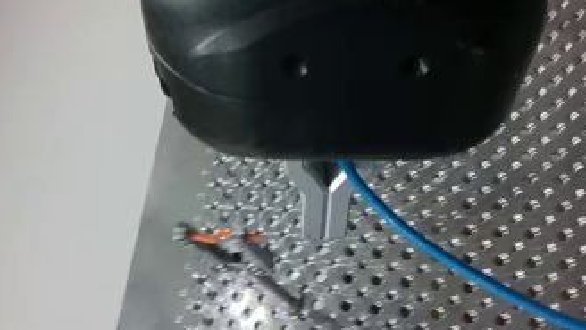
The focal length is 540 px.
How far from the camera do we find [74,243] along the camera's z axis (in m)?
1.27

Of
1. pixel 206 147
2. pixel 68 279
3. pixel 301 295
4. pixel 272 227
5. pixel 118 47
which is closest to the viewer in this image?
pixel 301 295

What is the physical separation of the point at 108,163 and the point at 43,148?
201 millimetres

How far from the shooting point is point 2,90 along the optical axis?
1.54 meters

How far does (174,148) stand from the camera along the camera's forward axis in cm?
45.9

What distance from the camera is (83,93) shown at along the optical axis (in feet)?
4.84

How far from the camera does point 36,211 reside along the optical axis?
1330 mm

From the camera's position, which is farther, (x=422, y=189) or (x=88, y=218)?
(x=88, y=218)

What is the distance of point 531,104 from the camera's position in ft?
1.33

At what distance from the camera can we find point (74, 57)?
1.53 meters

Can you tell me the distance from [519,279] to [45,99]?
1.43 m

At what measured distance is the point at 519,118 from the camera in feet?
1.32

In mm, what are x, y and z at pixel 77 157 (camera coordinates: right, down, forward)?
(-551, -18, 1387)

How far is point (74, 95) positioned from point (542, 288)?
1.39 metres

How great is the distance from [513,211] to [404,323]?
0.11 meters

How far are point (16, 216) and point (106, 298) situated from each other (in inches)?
13.60

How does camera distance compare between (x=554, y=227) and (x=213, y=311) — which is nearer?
(x=554, y=227)

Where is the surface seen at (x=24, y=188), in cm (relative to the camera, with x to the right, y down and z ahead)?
(-68.2, 5.9, 137.0)

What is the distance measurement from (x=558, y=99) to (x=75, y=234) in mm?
1150

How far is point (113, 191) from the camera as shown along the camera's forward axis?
1.32 m

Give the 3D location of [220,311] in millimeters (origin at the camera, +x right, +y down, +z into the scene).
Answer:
(-53, 107, 391)

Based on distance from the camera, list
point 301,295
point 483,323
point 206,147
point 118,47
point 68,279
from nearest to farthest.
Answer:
point 483,323 → point 301,295 → point 206,147 → point 68,279 → point 118,47

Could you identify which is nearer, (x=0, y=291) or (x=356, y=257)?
(x=356, y=257)
